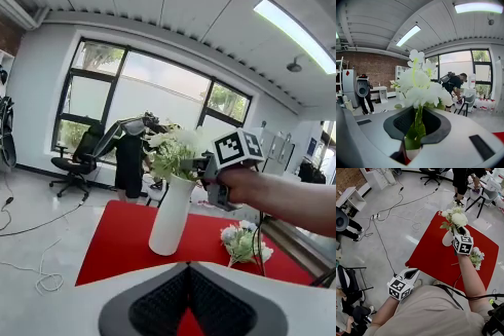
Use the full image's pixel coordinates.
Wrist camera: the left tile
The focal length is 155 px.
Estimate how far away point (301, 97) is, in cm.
262.3
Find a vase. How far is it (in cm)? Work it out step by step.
Position in the image: (170, 220)
Opposite edges: (158, 211), (186, 221)
Span in the image = sqrt((186 - 158)**2 + (221 - 211)**2) = 30 px
Physical span ~ 8.1 cm
Distance = focal length * physical span / span in the image = 155 * 8.1 / 30 = 41.9 cm
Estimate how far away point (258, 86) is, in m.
2.645
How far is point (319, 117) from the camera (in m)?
2.601
